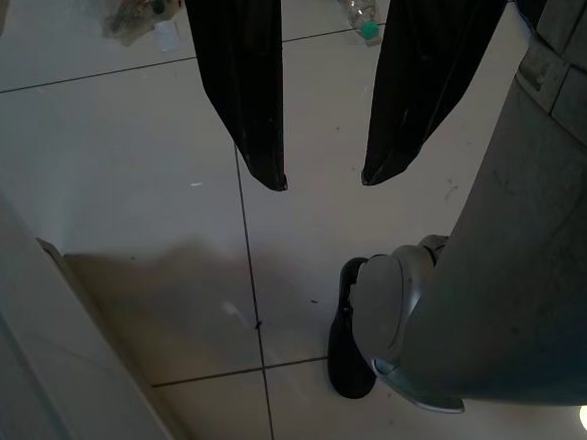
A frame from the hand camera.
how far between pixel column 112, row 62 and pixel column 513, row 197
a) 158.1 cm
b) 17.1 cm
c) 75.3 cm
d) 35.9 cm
c) 75.3 cm
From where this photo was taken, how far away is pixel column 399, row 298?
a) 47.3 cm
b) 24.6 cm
b) 24.6 cm
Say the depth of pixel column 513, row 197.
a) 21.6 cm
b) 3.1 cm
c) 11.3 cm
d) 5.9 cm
c) 11.3 cm
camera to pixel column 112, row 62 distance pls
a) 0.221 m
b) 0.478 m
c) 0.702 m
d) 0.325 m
c) 0.702 m
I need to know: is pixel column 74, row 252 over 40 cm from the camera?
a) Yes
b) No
a) Yes
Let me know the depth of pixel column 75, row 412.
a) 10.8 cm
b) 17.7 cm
b) 17.7 cm
